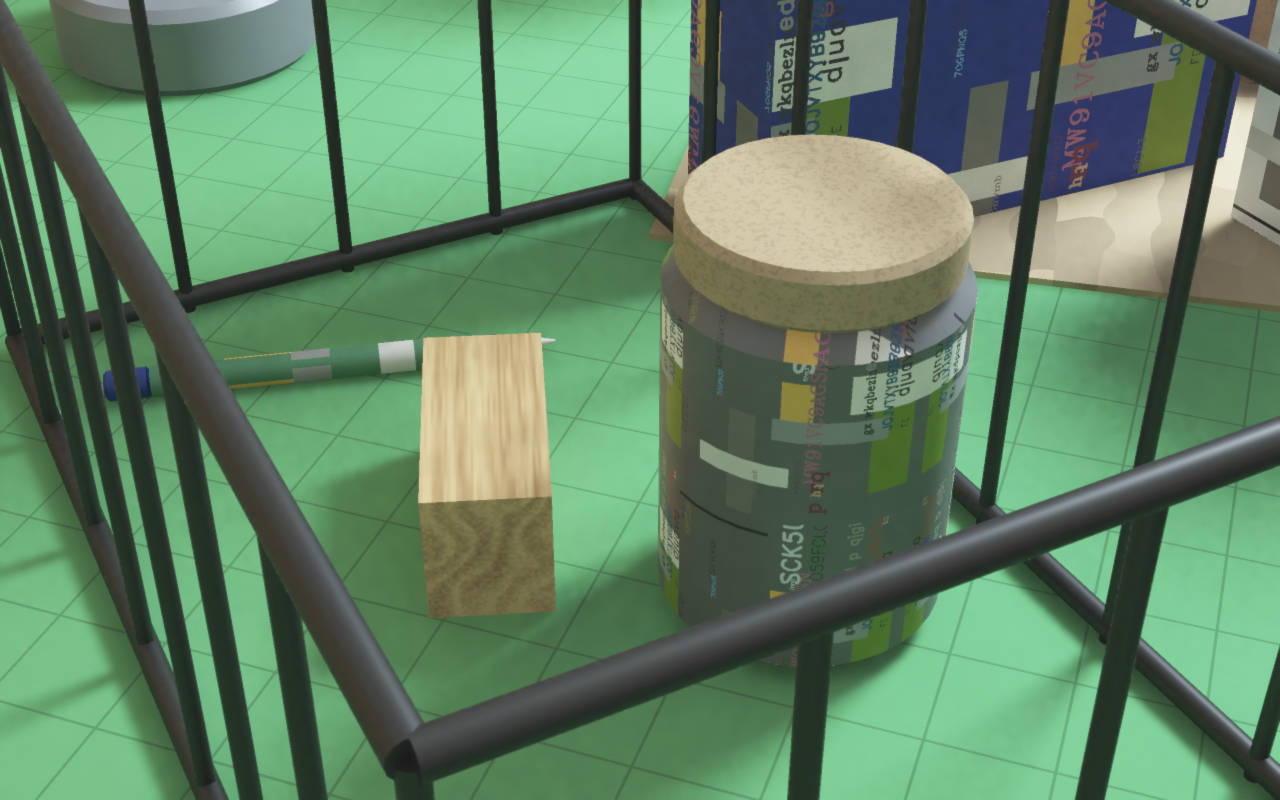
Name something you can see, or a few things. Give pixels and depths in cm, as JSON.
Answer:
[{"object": "jar", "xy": [809, 374], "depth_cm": 37.5}]

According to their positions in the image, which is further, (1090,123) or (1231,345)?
(1090,123)

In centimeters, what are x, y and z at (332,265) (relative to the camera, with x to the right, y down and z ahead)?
(-9.9, -4.3, 57.6)

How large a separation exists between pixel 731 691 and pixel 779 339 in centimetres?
9.6

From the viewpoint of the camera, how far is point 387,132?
2.174 ft

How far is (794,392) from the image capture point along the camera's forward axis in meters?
0.379

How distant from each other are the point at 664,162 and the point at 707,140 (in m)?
0.087

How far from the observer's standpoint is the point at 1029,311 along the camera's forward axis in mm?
562

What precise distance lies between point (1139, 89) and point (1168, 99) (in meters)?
0.015

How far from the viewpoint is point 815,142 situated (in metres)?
0.413

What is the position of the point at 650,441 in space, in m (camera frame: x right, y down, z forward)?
(0.003, 0.012, 0.506)

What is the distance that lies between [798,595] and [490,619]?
24.1cm

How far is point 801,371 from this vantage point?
375mm

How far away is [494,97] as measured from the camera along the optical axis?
22.55 inches

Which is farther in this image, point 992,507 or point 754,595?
point 992,507

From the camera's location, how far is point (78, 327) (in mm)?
375

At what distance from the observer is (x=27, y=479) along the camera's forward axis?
1.613ft

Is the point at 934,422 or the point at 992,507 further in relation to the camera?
the point at 992,507
